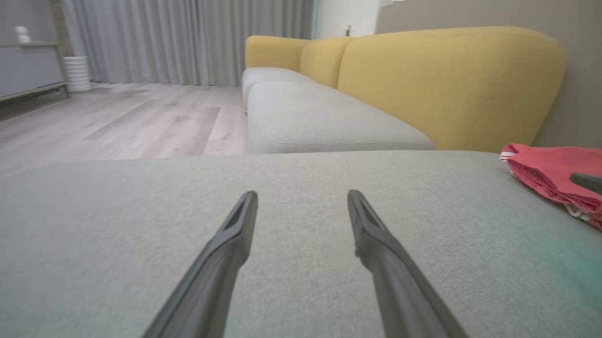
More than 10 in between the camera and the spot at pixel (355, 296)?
No.
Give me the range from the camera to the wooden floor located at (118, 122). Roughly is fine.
161 cm.
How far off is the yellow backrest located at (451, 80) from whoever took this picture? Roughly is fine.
It's 70 cm away.
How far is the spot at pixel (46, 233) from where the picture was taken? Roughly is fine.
The camera is 21 cm from the spot at pixel (46, 233).
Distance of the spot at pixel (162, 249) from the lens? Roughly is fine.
Maybe 20 cm.
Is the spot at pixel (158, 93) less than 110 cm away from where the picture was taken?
No.
